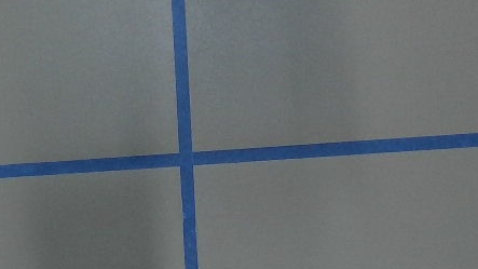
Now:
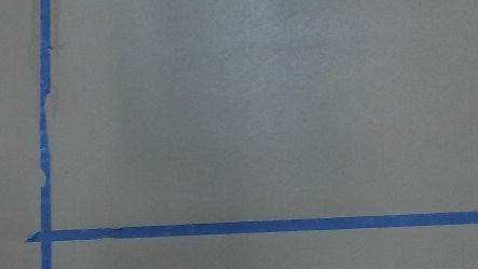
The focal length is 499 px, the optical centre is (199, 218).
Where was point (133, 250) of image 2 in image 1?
out of view
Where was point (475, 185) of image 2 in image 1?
[138, 128]
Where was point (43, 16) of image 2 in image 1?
out of view
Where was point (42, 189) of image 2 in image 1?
out of view
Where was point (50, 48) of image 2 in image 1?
out of view
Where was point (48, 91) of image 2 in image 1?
out of view
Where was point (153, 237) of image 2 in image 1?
out of view
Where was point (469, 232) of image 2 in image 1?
[132, 179]
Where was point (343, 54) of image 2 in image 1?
out of view
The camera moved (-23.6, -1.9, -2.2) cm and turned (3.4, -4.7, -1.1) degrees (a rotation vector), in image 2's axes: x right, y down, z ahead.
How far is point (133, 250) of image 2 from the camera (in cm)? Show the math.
Match in image 1: out of view, so can't triangulate
Depth by eye ≈ 43.8 cm
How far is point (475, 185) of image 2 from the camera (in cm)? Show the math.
Match in image 1: (138, 128)
Lens distortion: small
Without the rotation = (138, 128) rotated by (-3.4, 4.7, 1.1) degrees = (181, 158)
Disparity in x = 181 - 475 = -294 px
Pixels from centre = 181 - 199 = -18 px
Depth = (focal length × move right - pixels from centre × move ahead) / disparity = (499 × (-23.6) - (-18) × (-2.2)) / (-294) = (-11776.4 - 39.6) / (-294) = -11816 / (-294) = 40.2 cm
